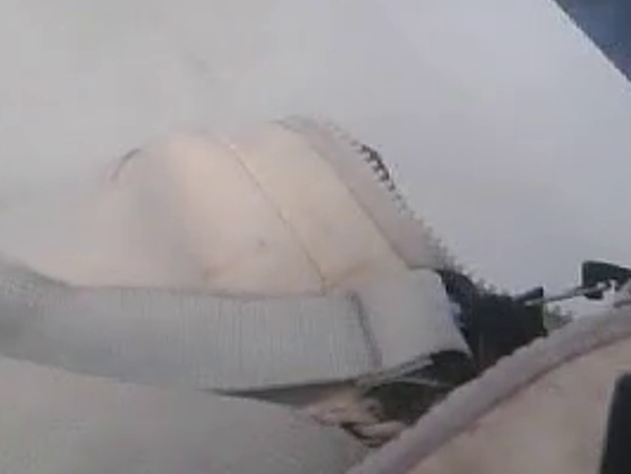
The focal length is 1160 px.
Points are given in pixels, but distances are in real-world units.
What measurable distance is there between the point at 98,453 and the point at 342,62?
0.870 ft

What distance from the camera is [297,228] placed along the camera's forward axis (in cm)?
40.4

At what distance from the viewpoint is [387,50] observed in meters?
0.527

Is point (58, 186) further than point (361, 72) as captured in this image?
No

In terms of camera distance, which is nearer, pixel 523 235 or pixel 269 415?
pixel 269 415

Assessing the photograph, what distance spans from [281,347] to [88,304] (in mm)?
54

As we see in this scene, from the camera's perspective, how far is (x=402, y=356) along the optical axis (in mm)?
333

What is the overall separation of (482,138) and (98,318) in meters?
0.266

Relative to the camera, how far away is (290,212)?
1.337ft

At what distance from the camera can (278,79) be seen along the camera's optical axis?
0.456 metres

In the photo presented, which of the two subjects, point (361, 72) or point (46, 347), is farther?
point (361, 72)

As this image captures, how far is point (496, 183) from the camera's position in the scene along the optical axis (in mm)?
511

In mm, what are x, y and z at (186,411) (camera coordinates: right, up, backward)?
(-31, -42, -285)

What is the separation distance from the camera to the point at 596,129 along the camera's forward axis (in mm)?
614

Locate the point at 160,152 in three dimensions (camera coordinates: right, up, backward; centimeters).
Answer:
(-5.2, 2.8, -38.4)

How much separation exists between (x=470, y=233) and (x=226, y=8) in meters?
0.134

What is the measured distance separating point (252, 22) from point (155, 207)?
131 millimetres

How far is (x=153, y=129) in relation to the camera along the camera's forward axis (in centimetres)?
39.0

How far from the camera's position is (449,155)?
50.1cm

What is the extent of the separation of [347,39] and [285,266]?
158 millimetres

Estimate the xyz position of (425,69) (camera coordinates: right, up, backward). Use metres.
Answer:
(0.051, 0.078, -0.538)
